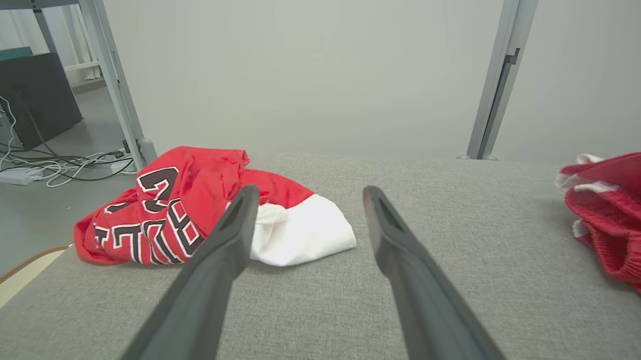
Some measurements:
Question: For this image, determine the depth of point (136, 82).
Answer: 0.765 metres.

Question: What's the distance from my viewpoint to point (418, 175)?
Answer: 0.372 metres.

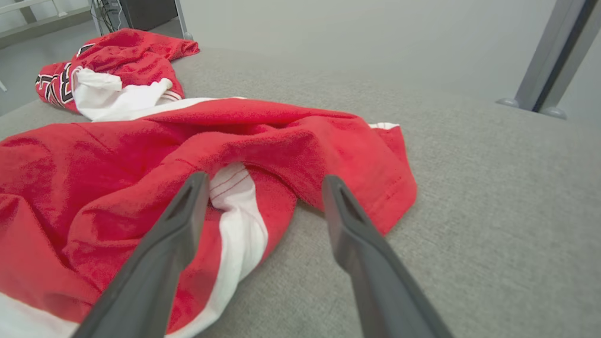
Question: For this image, determine the depth of the red cloth seen at (127, 163).
Answer: 0.174 metres.

Question: What's the distance from my viewpoint to point (455, 182)?
Answer: 0.205 metres.

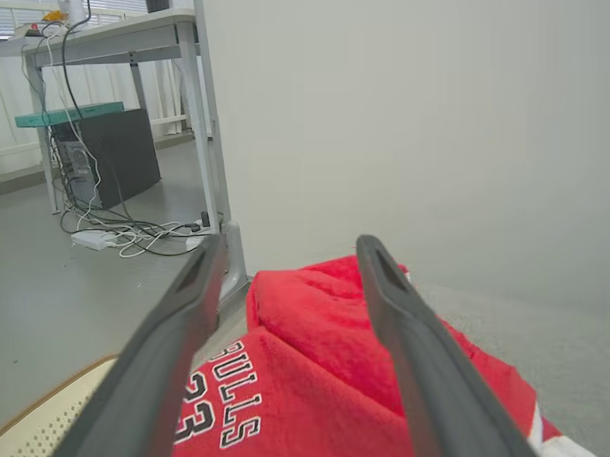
Question: For this image, determine the depth of the garment seen at (310, 392).
Answer: 0.185 metres.

Question: What's the distance from my viewpoint to point (33, 210)?
Answer: 1.790 metres.

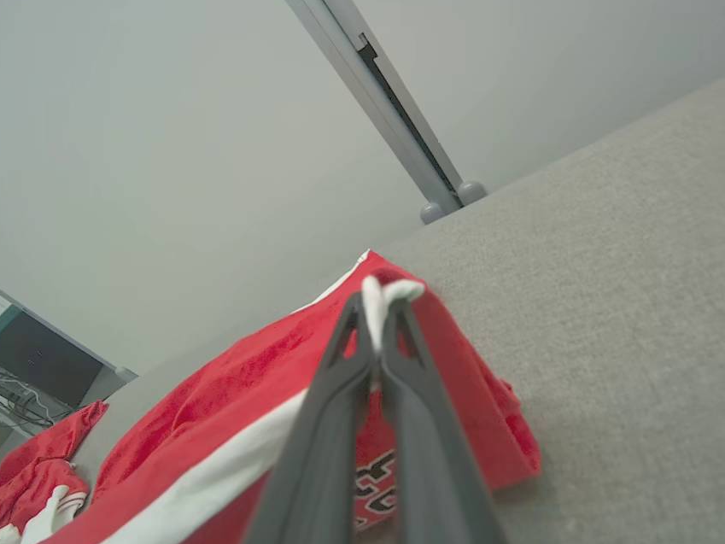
Question: For this image, determine the depth of point (76, 386).
Answer: 1.961 metres.

Question: What's the distance from my viewpoint to point (257, 265)?
Answer: 0.800 metres.

